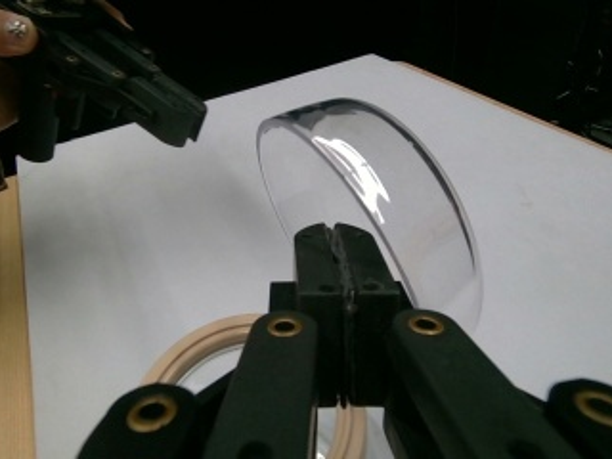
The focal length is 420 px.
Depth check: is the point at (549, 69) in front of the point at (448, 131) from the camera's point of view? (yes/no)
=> no
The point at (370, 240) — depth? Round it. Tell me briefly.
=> The depth is 10 centimetres.
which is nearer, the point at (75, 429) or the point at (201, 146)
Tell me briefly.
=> Should be the point at (75, 429).
